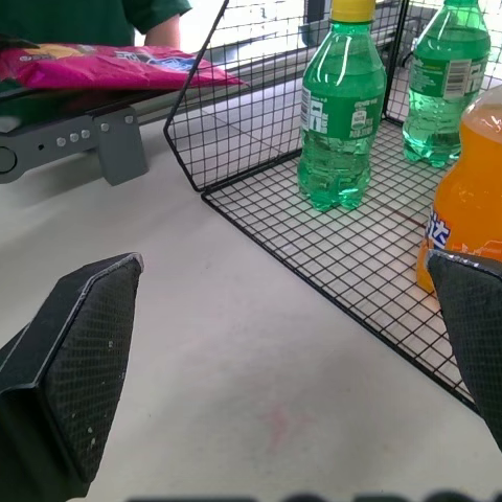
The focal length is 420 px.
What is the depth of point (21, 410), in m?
0.06
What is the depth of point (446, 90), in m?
0.35
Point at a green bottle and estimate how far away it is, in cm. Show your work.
Location: (340, 111)
Endpoints: (302, 103), (382, 107)
Apparent span = sqrt((382 - 302)^2 + (107 - 103)^2) = 80 px
True span ≈ 5.9 cm
Depth = focal length * true span / apparent span = 420 * 5.9 / 80 = 31.0 cm
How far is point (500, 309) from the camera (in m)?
0.07
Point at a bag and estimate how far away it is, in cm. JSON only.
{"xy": [105, 68], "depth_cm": 33.4}
